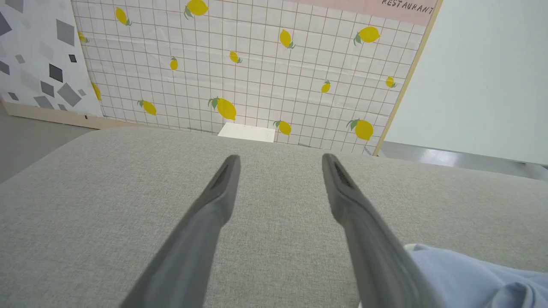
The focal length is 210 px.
> In this image, is the point at [239, 243] over 4 inches away from the camera? (Y/N)
Y
> Find the difference in distance from the camera, the lemon-printed grid panel at [257, 63] versus the point at [167, 164]. Round it. Use a full sentence.
Along the depth axis, the lemon-printed grid panel at [257, 63] lies beyond the point at [167, 164] by 19 inches.
> please estimate depth for the point at [310, 181]
Round it. Use a full sentence.
Measured from the camera, the point at [310, 181] is 12 inches away.
> So how far away from us is the point at [469, 62] in this picture? Round it. Use a full sentence.
From the lens, the point at [469, 62] is about 35 inches away.
> How far away from the viewer does the point at [87, 12] sit? Round it. Use a full sentence.
In camera coordinates, the point at [87, 12] has a depth of 29 inches.
> What's the spatial distance between the lemon-printed grid panel at [257, 63] and the point at [87, 12]? Round it. Reply in plain English.
Straight-line distance, the lemon-printed grid panel at [257, 63] to the point at [87, 12]: 25 inches.
> Is the point at [445, 54] at less than 20 inches from the camera? (Y/N)
N
> camera to the point at [359, 152] distance pls
Round it. Use a full sentence.
The z-distance from the camera to the point at [359, 152] is 38 inches.
